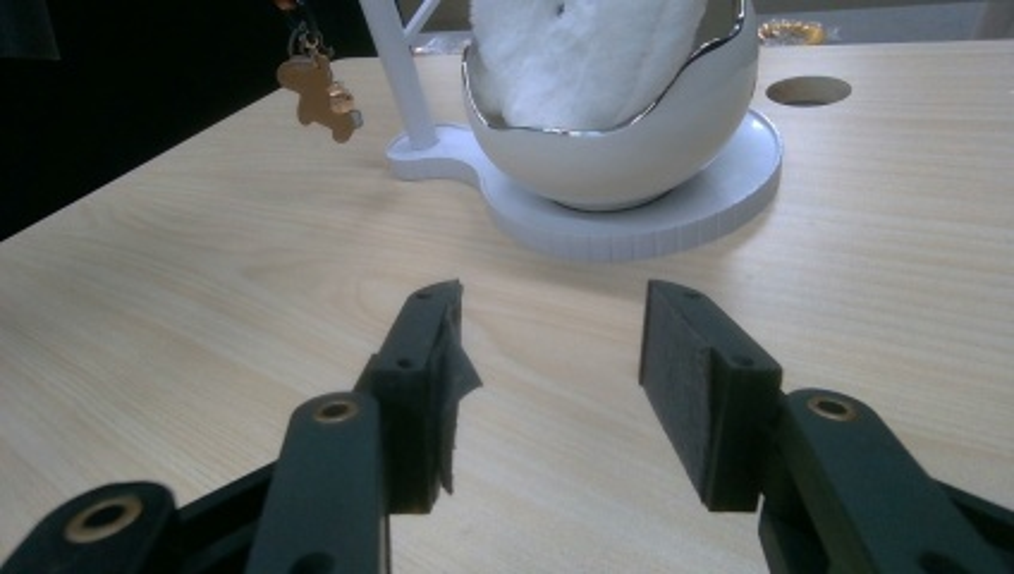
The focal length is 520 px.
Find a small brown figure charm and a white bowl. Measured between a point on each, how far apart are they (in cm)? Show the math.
Small brown figure charm: pixel (304, 72), depth ≈ 31.5 cm
White bowl: pixel (601, 171), depth ≈ 21.6 cm
Offset across the image ≈ 18.1 cm
Depth offset = 31.5 - 21.6 = 9.9 cm
Total distance = √(offset across the image² + depth offset²) = √(18.1² + 9.9²) = 20.6 cm
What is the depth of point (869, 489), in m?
0.05
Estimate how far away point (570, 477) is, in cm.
17.3
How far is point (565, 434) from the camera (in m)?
0.18
